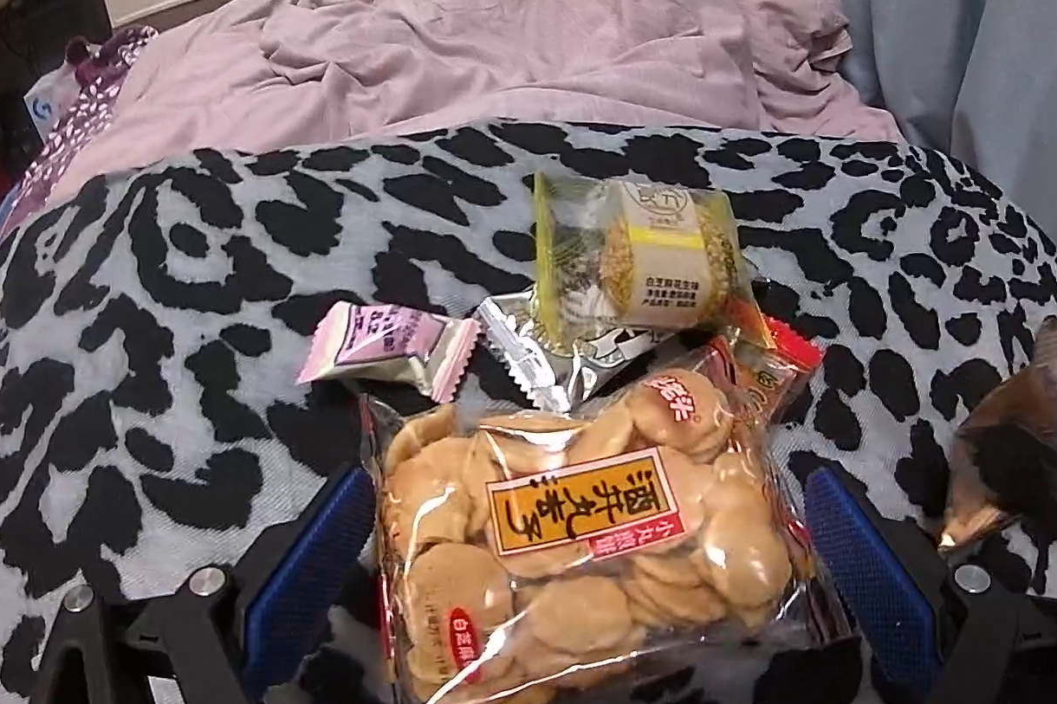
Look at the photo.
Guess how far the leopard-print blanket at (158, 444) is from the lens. 11.6 cm
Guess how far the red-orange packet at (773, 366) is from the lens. 15.3 cm
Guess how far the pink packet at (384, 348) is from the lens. 13.1 cm
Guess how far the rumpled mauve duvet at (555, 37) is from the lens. 57.8 cm
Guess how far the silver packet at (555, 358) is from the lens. 14.4 cm
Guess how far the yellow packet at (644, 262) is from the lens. 13.0 cm
